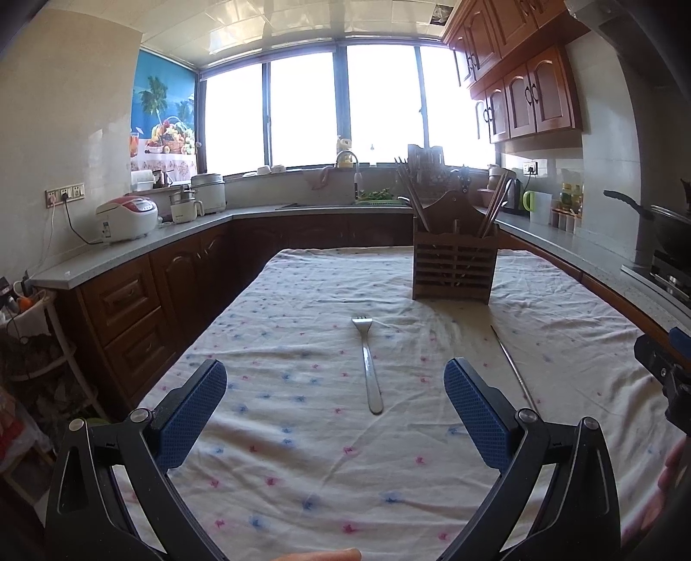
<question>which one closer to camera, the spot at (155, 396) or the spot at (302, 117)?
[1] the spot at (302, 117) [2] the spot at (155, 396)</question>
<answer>[2] the spot at (155, 396)</answer>
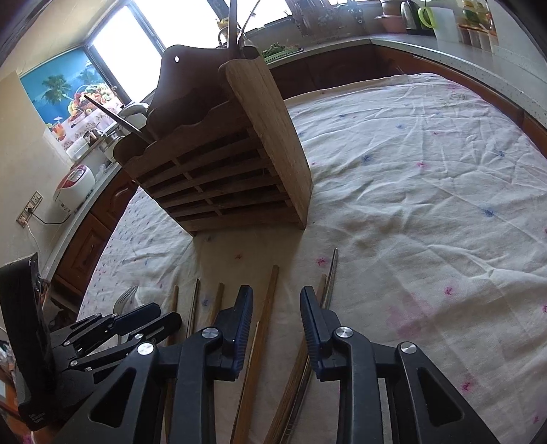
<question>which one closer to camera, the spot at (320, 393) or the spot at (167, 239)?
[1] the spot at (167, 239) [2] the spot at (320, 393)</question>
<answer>[2] the spot at (320, 393)</answer>
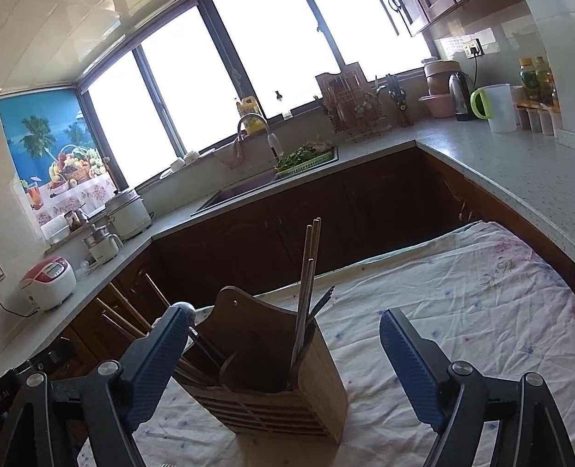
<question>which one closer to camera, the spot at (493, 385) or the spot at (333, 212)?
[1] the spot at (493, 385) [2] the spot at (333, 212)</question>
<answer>[1] the spot at (493, 385)</answer>
